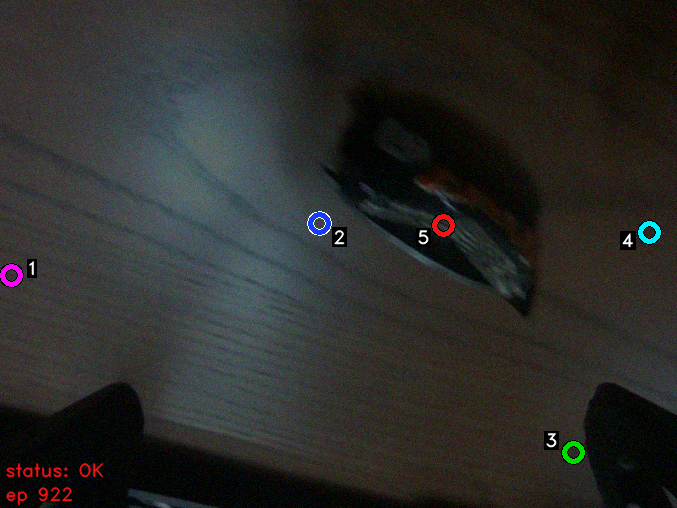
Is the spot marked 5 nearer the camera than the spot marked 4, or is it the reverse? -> The spot marked 5.
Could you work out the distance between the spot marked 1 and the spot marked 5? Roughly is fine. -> 16 cm.
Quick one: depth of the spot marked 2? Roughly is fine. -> 16 cm.
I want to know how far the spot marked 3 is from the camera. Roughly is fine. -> 22 cm.
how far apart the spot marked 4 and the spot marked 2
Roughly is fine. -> 12 cm.
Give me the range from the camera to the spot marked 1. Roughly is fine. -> 17 cm.
